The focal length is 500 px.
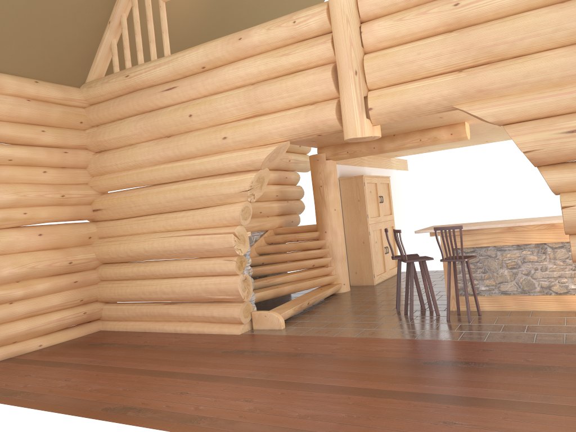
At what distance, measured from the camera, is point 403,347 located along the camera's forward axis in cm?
590

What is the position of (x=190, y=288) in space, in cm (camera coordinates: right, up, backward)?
(-154, -115, -790)

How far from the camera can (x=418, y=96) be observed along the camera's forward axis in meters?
6.01

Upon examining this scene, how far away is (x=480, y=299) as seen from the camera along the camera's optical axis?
24.2 feet

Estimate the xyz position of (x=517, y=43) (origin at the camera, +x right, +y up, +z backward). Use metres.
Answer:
(2.52, 1.90, -5.48)

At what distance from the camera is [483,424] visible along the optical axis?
3704mm

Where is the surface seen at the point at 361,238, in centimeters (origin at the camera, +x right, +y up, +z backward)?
(162, -50, -1091)

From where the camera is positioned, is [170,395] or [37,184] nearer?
[170,395]

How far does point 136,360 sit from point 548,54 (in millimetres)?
6158

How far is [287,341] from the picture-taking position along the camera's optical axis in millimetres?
6790

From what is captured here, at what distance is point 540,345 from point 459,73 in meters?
3.19

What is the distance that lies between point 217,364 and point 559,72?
503 centimetres

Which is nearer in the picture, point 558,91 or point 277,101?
point 558,91

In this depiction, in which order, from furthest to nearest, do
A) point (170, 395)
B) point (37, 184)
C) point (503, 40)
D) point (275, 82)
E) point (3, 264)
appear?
point (37, 184) > point (3, 264) > point (275, 82) > point (503, 40) > point (170, 395)

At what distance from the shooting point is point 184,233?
7990mm

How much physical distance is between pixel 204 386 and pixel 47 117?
5.60m

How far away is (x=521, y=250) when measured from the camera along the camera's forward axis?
7141 millimetres

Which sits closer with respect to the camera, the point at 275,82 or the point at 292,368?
the point at 292,368

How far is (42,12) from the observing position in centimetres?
775

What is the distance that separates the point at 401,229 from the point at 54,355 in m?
10.2

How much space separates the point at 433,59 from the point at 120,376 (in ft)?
17.4

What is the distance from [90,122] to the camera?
9.07 metres

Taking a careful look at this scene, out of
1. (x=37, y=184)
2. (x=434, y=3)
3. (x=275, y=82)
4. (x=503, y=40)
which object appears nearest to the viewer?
(x=503, y=40)
